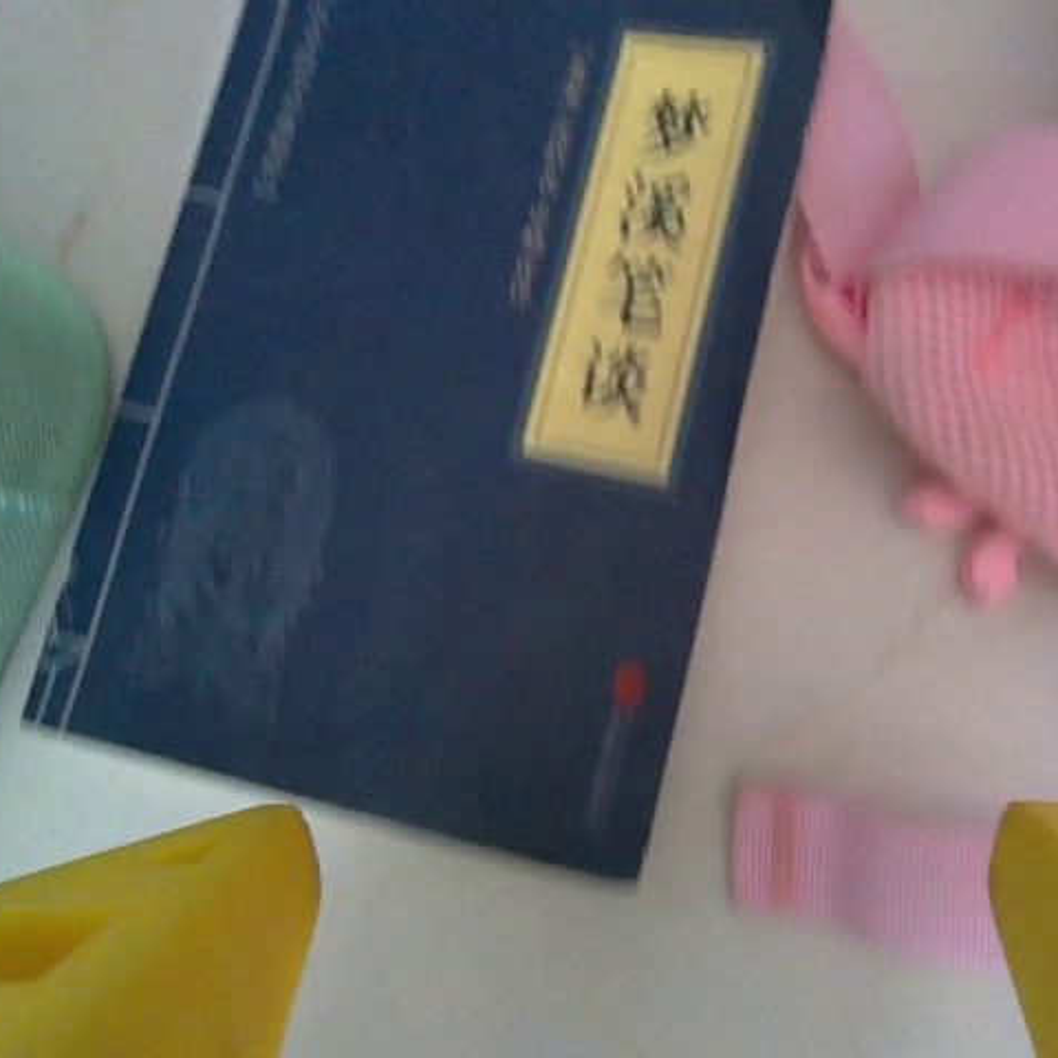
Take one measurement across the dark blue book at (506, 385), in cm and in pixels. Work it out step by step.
Physical size ≈ 12.7 cm
Edges: (155, 298), (732, 442)
Apparent size = √((732 - 155)² + (442 - 298)²) = 595 px
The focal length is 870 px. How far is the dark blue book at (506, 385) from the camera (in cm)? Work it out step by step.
Distance from the camera = focal length × physical size / apparent size = 870 × 12.7 / 595 = 18.6 cm
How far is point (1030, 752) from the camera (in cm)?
17.8
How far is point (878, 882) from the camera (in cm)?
17.6
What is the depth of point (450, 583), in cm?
17.3
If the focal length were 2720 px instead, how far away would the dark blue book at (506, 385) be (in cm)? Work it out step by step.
Distance from the camera = focal length × physical size / apparent size = 2720 × 12.7 / 595 = 58.1 cm
